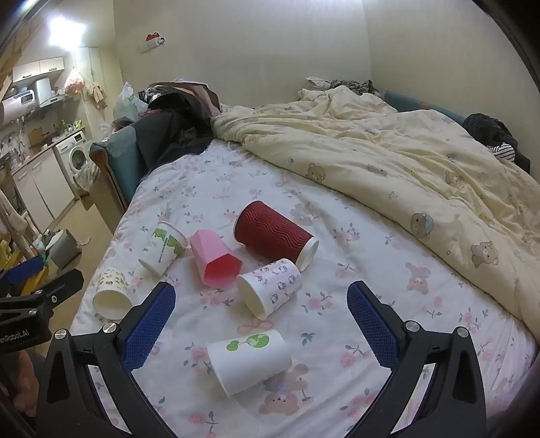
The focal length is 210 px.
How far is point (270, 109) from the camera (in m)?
1.14
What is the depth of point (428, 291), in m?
0.24
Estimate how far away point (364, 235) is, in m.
0.35
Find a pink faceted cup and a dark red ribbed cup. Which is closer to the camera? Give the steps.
Pink faceted cup: at (214, 258), depth ≈ 28.5 cm
Dark red ribbed cup: at (270, 231), depth ≈ 32.2 cm
Compare the depths: 28.5 < 32.2
Closer: pink faceted cup
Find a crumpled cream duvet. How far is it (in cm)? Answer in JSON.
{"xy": [405, 152], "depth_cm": 49.9}
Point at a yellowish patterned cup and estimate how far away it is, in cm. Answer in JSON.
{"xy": [113, 293], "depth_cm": 24.4}
